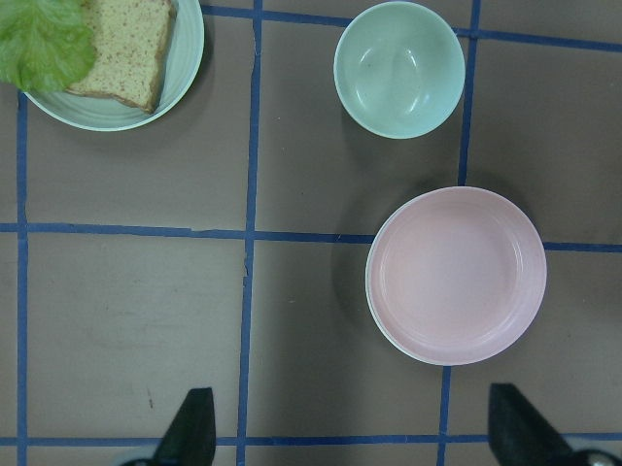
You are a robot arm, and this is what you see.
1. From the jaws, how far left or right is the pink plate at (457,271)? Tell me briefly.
15.2 cm to the right, more or less.
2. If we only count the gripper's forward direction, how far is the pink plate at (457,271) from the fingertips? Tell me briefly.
36.7 cm or so.
